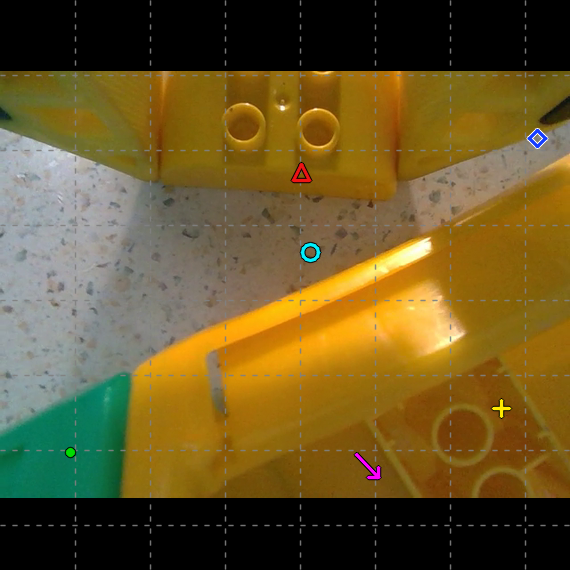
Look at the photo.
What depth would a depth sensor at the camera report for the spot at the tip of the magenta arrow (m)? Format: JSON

{"answer_m": 0.094}

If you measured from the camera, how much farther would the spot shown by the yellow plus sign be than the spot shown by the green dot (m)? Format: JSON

{"answer_m": 0.047}

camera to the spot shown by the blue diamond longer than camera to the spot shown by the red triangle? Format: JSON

{"answer": true}

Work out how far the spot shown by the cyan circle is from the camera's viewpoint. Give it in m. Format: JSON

{"answer_m": 0.097}

